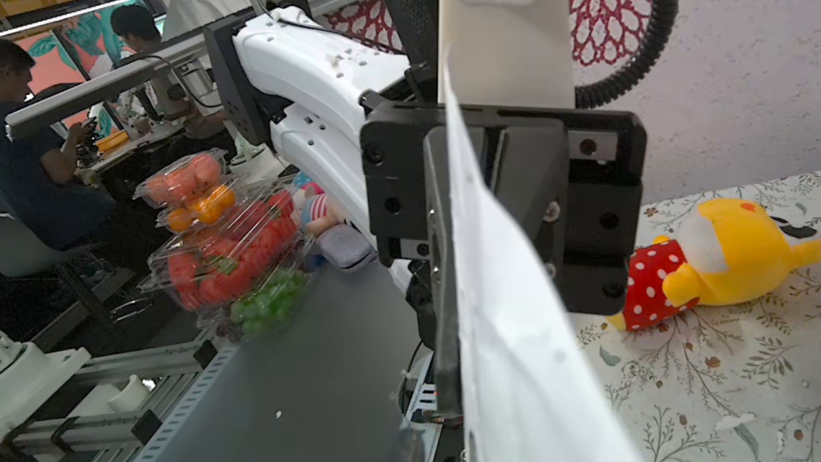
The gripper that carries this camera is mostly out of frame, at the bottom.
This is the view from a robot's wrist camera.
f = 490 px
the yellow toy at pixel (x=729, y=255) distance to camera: 0.42 m.
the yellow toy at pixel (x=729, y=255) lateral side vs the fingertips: Right.
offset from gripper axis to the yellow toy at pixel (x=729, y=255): Right 0.22 m, down 0.16 m.
